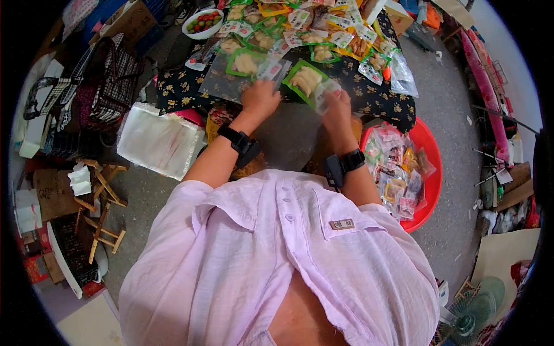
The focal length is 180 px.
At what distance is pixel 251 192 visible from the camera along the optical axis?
0.803 ft

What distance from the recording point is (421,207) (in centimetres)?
73.2

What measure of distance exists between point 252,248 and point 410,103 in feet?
1.990

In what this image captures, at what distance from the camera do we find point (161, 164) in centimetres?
51.7

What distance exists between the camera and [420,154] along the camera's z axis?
807mm

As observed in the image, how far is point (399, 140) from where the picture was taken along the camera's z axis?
798 millimetres

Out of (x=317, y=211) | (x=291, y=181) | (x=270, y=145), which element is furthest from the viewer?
(x=270, y=145)

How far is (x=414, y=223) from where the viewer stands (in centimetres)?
74.4

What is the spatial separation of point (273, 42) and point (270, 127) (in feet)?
1.678

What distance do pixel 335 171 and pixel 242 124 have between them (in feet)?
0.667

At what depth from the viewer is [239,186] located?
0.254 meters

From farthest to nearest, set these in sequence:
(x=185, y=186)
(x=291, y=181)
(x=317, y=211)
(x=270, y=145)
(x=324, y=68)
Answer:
(x=270, y=145), (x=324, y=68), (x=291, y=181), (x=185, y=186), (x=317, y=211)

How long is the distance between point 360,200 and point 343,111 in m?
0.188

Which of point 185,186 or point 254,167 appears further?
point 254,167

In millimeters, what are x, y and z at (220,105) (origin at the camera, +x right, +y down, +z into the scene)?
(-161, -190, 449)

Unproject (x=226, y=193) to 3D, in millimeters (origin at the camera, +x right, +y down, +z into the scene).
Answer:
(-72, 29, 240)

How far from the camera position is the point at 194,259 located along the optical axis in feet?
0.499

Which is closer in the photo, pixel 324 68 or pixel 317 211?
pixel 317 211

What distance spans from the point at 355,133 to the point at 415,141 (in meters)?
0.817

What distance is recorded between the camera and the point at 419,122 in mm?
747

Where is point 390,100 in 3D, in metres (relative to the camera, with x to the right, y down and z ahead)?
(0.339, -0.220, 0.419)

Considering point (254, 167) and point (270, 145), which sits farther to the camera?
point (270, 145)

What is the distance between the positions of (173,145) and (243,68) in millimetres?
365
